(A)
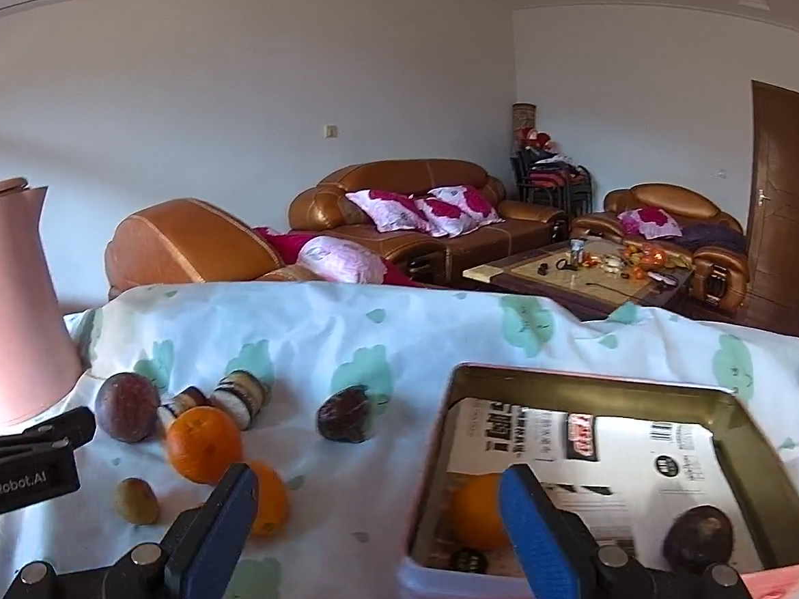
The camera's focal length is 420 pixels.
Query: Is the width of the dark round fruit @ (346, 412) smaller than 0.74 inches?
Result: no
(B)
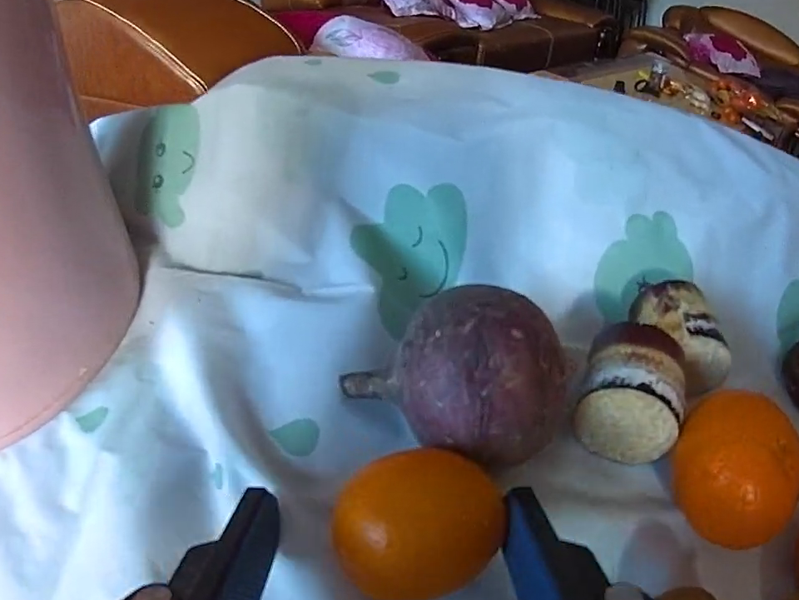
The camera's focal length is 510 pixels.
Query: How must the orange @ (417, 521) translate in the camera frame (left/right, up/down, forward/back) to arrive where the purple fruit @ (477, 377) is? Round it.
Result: right by 1 inch; up by 1 inch; forward by 1 inch
